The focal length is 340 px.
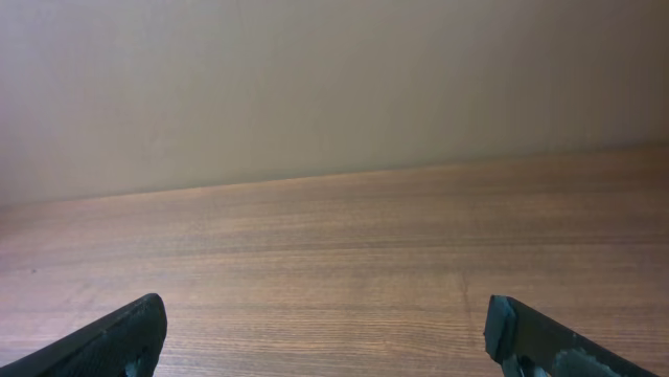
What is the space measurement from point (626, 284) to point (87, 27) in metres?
0.833

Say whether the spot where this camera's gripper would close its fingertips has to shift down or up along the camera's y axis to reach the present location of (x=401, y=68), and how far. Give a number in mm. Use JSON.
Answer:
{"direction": "up", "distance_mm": 227}

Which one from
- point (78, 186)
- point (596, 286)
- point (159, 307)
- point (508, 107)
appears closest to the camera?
point (159, 307)

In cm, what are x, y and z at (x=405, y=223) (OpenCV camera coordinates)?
(9.9, 4.8, 45.5)

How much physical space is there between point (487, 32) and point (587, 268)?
361 millimetres

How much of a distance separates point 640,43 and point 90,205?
100.8cm

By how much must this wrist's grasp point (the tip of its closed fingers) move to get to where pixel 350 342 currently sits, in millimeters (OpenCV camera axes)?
(17, 103, 206)

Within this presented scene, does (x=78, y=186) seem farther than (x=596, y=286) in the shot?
Yes

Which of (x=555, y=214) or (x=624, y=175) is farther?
(x=624, y=175)

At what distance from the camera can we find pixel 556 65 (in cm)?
51.8

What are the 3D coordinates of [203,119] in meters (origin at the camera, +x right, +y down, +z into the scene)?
(-0.241, -0.127, 0.637)

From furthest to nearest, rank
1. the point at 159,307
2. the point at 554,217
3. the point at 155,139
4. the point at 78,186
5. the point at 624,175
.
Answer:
the point at 78,186
the point at 155,139
the point at 624,175
the point at 554,217
the point at 159,307

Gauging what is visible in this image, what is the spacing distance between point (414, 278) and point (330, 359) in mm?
125

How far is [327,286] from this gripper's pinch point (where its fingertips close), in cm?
28.6

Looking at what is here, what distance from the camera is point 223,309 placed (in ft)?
1.202

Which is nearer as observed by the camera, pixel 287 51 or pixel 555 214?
pixel 555 214

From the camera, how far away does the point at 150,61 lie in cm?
59.8

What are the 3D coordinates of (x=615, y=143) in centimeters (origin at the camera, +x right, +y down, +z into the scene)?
(47.2, -7.2, 55.8)

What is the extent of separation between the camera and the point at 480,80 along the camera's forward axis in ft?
1.780

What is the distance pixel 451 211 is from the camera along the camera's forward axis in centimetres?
46.3

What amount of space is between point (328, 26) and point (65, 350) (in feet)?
1.816

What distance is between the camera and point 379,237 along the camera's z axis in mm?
437

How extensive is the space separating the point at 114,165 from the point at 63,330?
42.2 centimetres

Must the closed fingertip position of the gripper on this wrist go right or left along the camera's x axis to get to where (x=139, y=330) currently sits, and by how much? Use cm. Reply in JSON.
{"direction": "left", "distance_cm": 4.6}

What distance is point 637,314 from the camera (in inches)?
10.97

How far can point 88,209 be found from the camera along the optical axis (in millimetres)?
687

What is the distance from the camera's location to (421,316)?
0.314 m
